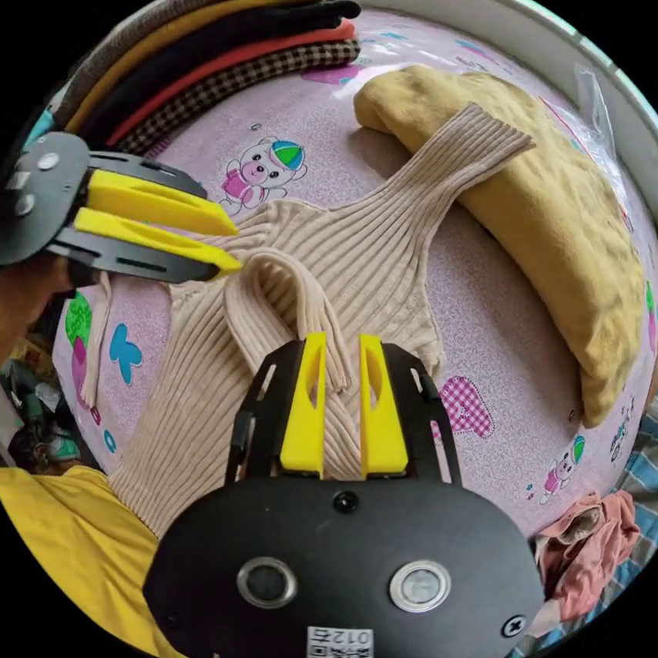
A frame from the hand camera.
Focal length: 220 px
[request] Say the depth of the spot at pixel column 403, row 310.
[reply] 8.2 inches
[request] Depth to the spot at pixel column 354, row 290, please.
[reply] 8.4 inches
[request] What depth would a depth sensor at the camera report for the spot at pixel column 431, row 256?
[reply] 8.6 inches
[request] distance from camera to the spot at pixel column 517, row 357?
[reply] 8.1 inches
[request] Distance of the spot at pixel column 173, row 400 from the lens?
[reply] 9.0 inches
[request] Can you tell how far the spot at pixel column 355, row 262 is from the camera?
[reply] 8.5 inches
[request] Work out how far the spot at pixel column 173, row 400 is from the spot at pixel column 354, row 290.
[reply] 10.2 inches
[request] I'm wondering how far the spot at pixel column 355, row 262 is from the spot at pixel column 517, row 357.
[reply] 9.2 inches
